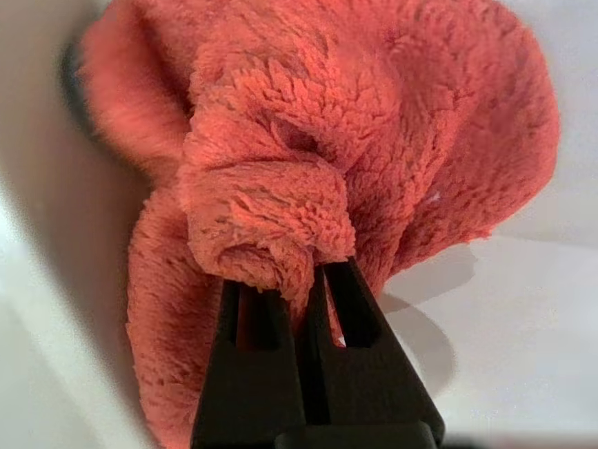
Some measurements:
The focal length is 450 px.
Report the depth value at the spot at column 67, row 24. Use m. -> Estimated at 0.104 m.
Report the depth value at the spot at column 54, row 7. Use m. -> Estimated at 0.102 m.
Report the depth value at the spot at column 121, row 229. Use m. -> Estimated at 0.115 m.
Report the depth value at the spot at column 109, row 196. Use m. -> Estimated at 0.113 m.
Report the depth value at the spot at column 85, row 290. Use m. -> Estimated at 0.107 m.
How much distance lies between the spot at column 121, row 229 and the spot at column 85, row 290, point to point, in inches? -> About 0.7 in.
